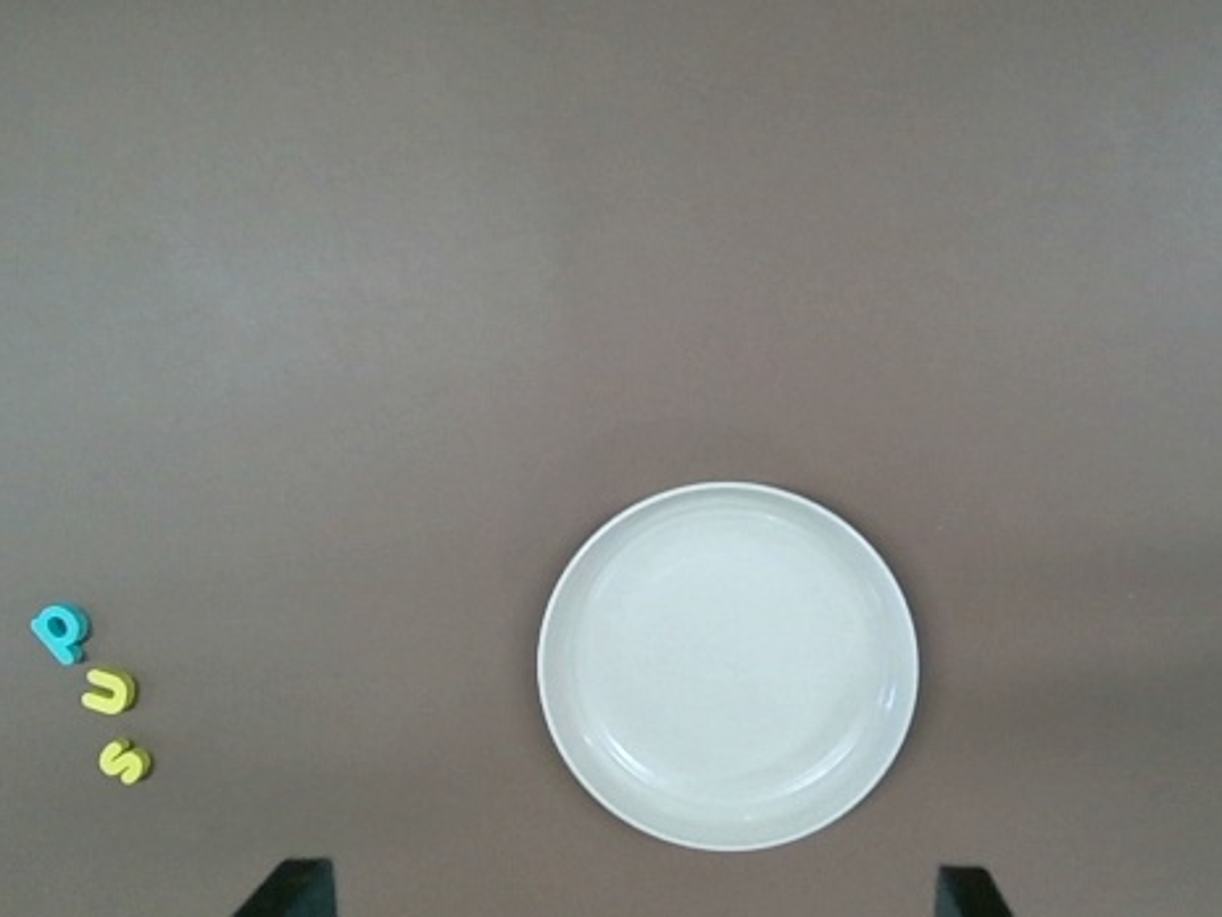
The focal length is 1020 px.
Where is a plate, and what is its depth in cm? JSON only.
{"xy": [725, 652], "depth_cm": 54.8}
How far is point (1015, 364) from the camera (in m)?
0.523
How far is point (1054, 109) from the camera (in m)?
0.504
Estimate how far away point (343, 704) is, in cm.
56.8
